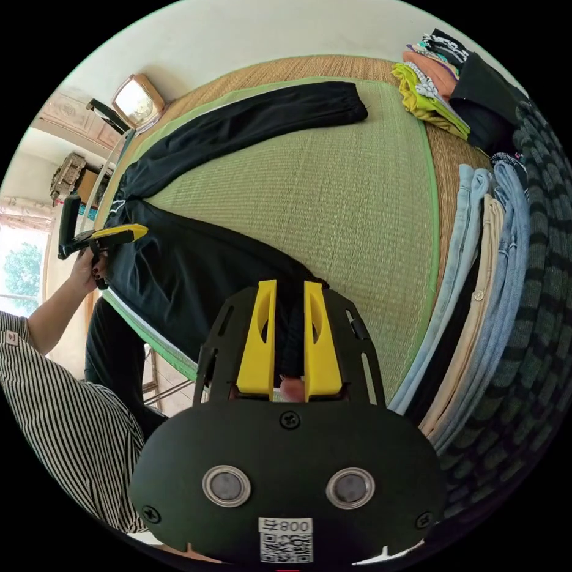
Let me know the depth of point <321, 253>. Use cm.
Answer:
19.5 centimetres.
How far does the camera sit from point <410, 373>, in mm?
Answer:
149 millimetres.
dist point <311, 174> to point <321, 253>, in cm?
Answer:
11.6 centimetres.
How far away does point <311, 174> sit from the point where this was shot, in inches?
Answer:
8.1 inches.
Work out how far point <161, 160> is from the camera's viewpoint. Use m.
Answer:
0.321 metres.
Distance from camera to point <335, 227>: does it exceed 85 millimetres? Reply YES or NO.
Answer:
YES.
